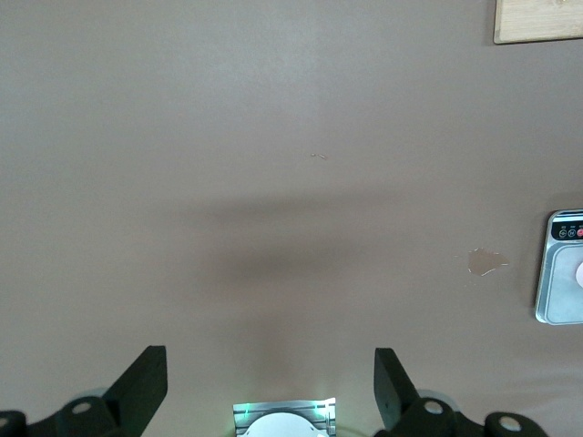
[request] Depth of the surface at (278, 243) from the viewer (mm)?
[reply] 578 millimeters
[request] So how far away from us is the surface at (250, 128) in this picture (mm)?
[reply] 526 millimeters
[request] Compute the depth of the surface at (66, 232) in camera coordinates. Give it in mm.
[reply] 563 millimeters
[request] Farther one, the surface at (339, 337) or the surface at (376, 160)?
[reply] The surface at (339, 337)
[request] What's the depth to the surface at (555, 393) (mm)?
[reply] 678 millimeters
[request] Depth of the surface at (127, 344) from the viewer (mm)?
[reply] 625 millimeters
